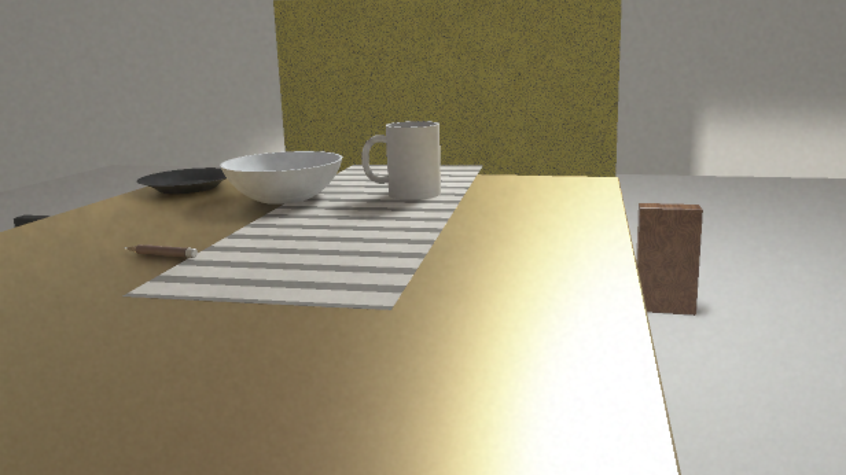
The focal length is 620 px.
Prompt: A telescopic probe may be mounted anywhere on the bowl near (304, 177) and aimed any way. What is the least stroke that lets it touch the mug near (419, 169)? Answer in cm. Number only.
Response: 3.1

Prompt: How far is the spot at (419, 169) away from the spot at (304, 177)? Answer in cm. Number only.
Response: 15.6

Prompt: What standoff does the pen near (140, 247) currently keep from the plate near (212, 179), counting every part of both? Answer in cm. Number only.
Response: 26.6

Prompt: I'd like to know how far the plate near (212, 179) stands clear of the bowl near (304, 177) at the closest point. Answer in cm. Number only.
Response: 5.0

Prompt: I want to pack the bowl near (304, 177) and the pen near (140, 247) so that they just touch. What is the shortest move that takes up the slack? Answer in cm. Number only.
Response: 18.2

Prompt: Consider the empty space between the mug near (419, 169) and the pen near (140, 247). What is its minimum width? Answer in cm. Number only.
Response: 28.7

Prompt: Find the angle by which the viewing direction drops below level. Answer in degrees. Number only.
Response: 17

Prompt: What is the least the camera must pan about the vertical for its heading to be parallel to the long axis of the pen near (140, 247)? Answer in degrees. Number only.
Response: 72

